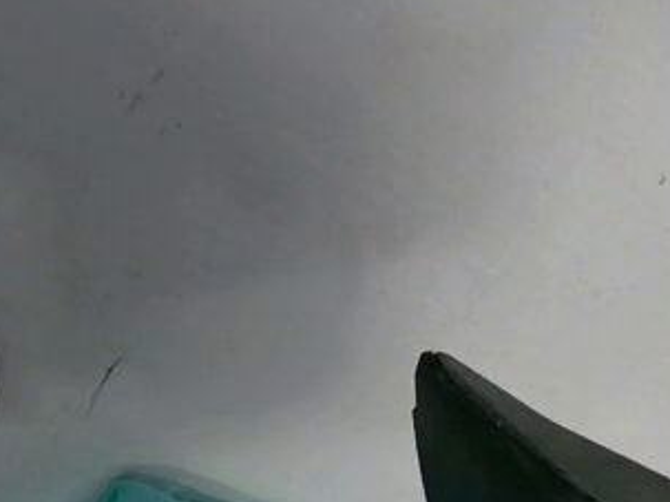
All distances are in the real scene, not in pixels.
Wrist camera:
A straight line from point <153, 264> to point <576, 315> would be 11.1cm long.
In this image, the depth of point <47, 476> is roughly 16.7cm.
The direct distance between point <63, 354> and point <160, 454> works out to 3.7cm.
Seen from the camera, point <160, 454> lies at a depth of 17.8cm.
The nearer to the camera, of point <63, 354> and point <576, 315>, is point <63, 354>.
